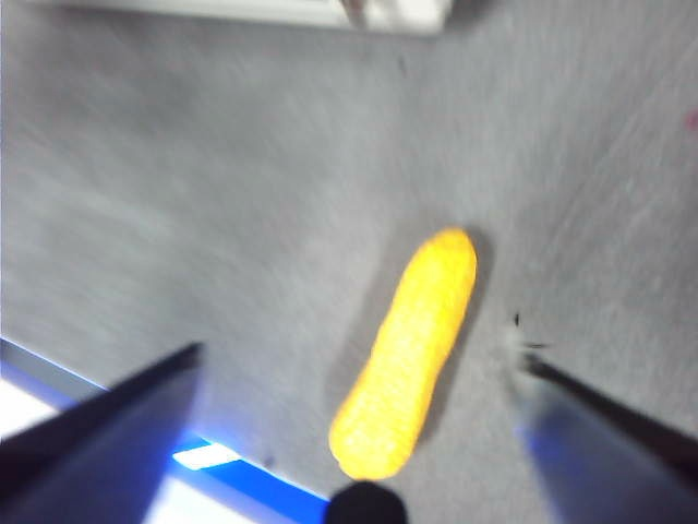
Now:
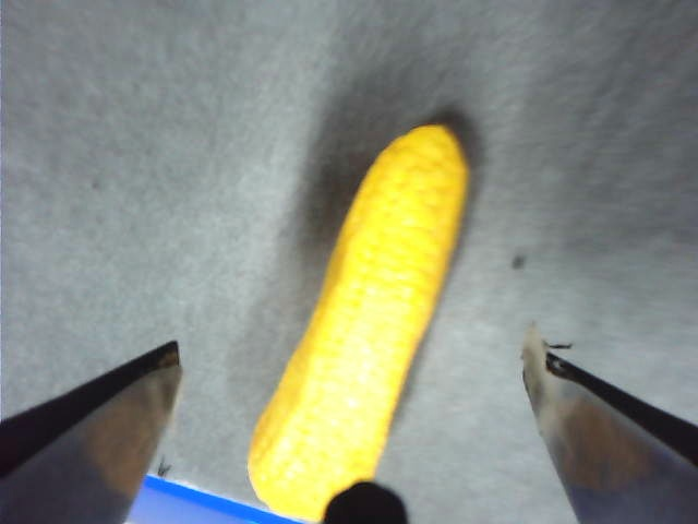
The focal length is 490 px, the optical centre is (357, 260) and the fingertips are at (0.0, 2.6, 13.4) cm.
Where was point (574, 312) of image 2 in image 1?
[555, 353]
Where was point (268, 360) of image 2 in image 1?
[349, 380]
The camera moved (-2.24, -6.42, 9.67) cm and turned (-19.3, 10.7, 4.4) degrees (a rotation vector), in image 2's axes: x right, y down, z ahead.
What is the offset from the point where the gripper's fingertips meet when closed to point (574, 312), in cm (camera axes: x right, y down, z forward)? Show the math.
Match in image 1: (555, 353)
Lens distortion: small
With the camera's turn undone = (555, 353) rotated by (19.3, -10.7, -4.4) degrees = (454, 174)
Disparity in y = 174 - 312 = -138 px
Pixels from centre = 174 - 260 = -86 px
Depth = (focal length × move down - pixels from centre × move ahead) / disparity = (490 × (-6.42) - (-86) × 9.67) / (-138) = (-3145.8 - (-831.62)) / (-138) = -2314.18 / (-138) = 16.8 cm
Right of the camera = (x - centre x) × depth / focal length = (574 - 357) × 16.8 / 490 = 7.4 cm
Down from the camera = (y - centre y) × depth / focal length = (312 - 260) × 16.8 / 490 = 1.8 cm
From the fingertips = (right, down, depth) - fingertips = (7.4, 1.8, 16.8) - (0.0, 2.6, 13.4) = (7.4, -0.8, 3.4) cm
If I closed now, would that point be between the fingertips? no
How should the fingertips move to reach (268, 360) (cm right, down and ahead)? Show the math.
Match in image 1: (349, 380)
Lens distortion: small
With the camera's turn undone = (349, 380) rotated by (19.3, -10.7, -4.4) degrees = (260, 217)
Disparity in y = 217 - 360 = -143 px
Pixels from centre = 217 - 260 = -43 px
Depth = (focal length × move down - pixels from centre × move ahead) / disparity = (490 × (-6.42) - (-43) × 9.67) / (-143) = (-3145.8 - (-415.81)) / (-143) = -2729.99 / (-143) = 19.1 cm
Right of the camera = (x - centre x) × depth / focal length = (268 - 357) × 19.1 / 490 = -3.5 cm
Down from the camera = (y - centre y) × depth / focal length = (360 - 260) × 19.1 / 490 = 3.9 cm
From the fingertips = (right, down, depth) - fingertips = (-3.5, 3.9, 19.1) - (0.0, 2.6, 13.4) = (-3.5, 1.3, 5.7) cm
If I closed now, would that point be between the fingertips? no
